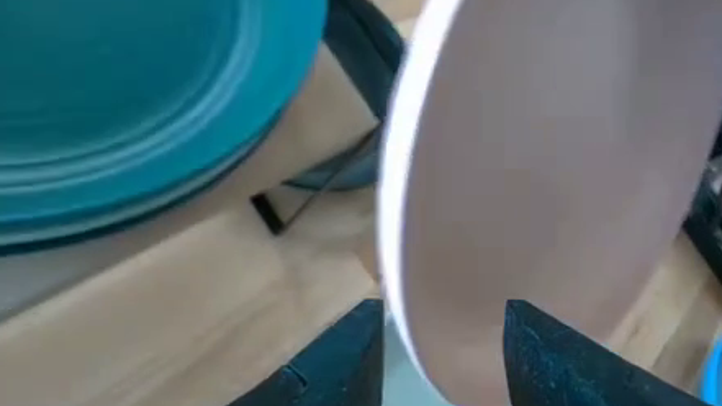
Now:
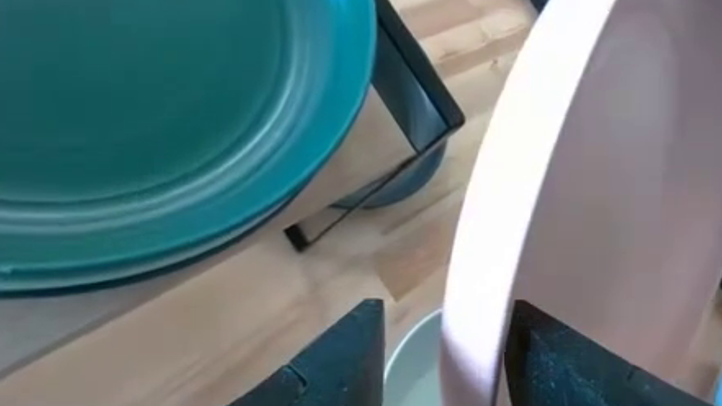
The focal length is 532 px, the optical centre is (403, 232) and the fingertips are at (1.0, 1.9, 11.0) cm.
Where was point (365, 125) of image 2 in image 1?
[322, 93]
